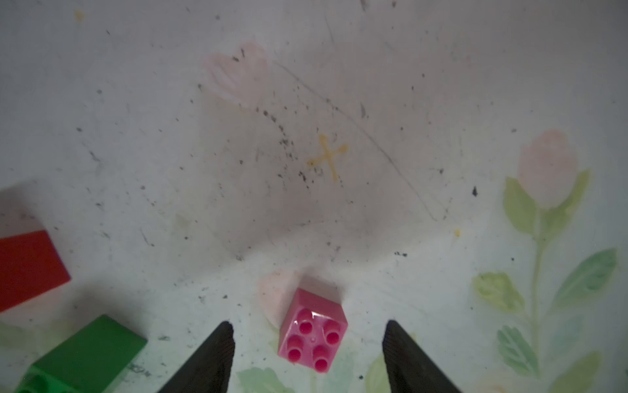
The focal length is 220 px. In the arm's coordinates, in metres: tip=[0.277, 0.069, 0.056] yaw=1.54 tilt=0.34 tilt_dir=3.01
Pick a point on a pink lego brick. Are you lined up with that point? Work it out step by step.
Pink lego brick: pixel (313, 331)
Going straight down, the gripper lands at: (307, 280)
Offset right in the picture ≈ 0.004 m
Offset up in the picture ≈ -0.020 m
Picture right, in the arm's axes = (cos(yaw), sin(yaw)) = (cos(1.54), sin(1.54)) = (0.031, 1.000)
Picture up, in the arm's axes = (-sin(yaw), cos(yaw)) = (-1.000, 0.031)
Move = offset right · picture right + offset up · picture up = 0.004 · (0.031, 1.000) + (-0.020) · (-1.000, 0.031) = (0.020, 0.003) m
Target = tip + move = (0.277, 0.069) + (0.020, 0.003) = (0.297, 0.072) m
Length of the move = √(0.020² + 0.003²) = 0.02022 m
Lined up (within 0.02 m)? 0.02022 ≥ 0.02, so no
